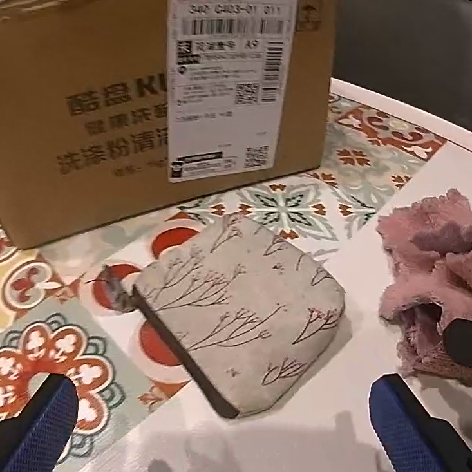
Of the open cardboard box at pixel (x=137, y=96) and the grey pouch at pixel (x=243, y=323), which object has the smaller physical size? The grey pouch
Which way must the grey pouch at pixel (x=243, y=323) move to reach the open cardboard box at pixel (x=137, y=96), left or right? Left
I'm trying to figure out the layout here. Is the grey pouch at pixel (x=243, y=323) on the left or the right of the crumpled pink fluffy cloth at pixel (x=439, y=275) in the photo? Left
